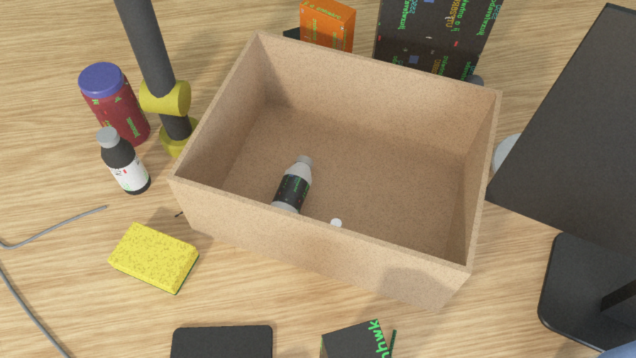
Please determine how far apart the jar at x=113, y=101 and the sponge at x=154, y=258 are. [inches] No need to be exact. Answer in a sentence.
The distance is about 10 inches.

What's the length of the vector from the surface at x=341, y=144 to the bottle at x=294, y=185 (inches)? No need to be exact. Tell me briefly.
About 6 inches apart.

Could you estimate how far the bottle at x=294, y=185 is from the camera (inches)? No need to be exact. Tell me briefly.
Estimated at 29 inches.

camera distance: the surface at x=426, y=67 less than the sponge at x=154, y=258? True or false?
False.

